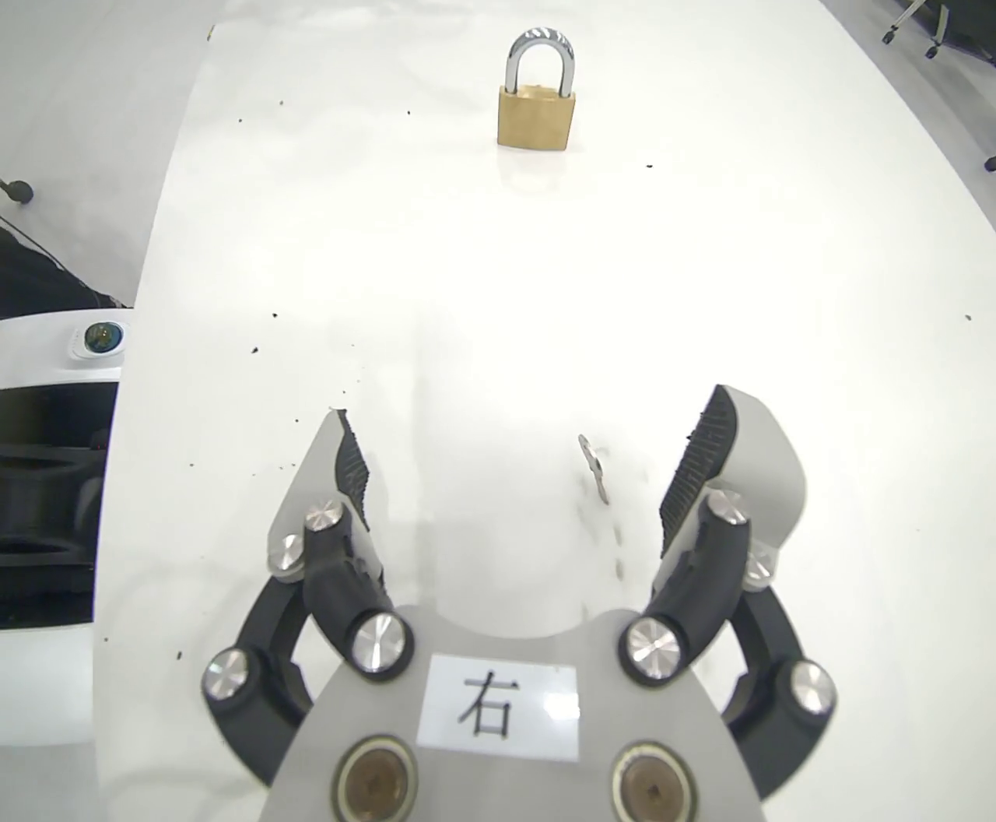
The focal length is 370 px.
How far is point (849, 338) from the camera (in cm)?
19.5
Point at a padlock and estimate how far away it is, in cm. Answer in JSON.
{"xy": [537, 108], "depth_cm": 21.4}
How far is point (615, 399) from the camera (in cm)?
17.7
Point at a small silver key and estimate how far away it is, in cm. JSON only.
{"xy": [594, 466], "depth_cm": 16.6}
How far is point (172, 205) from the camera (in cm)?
21.4
